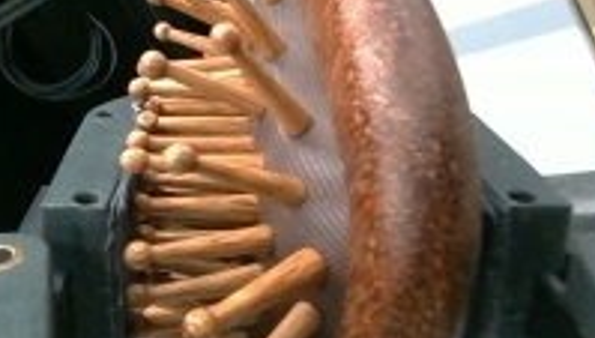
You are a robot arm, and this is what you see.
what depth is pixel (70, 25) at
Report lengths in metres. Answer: 1.390
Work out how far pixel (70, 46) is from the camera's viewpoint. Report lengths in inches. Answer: 54.9
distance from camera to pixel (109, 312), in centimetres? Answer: 8.2
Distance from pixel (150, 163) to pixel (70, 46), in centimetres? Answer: 142.0
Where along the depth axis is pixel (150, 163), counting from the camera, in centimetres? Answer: 9.1
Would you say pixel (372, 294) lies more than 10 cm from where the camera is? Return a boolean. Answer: False
